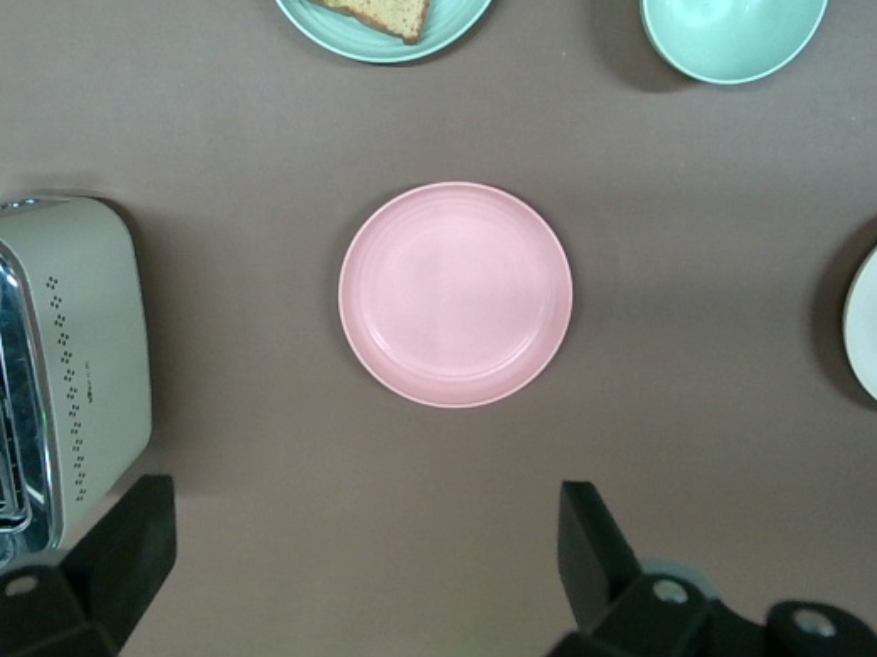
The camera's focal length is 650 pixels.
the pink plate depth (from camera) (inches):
22.7
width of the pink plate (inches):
8.0
